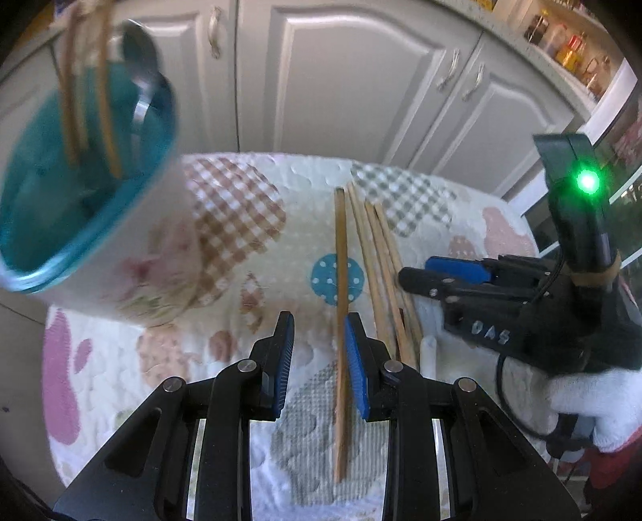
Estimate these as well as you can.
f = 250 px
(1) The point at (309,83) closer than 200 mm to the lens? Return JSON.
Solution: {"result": false}
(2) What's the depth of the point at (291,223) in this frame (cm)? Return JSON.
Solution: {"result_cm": 20.2}
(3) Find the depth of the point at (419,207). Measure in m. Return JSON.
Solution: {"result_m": 0.234}
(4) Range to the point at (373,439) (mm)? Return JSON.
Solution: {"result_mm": 139}
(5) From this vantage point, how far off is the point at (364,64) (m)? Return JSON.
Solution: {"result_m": 0.352}
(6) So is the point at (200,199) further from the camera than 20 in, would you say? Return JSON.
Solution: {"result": false}
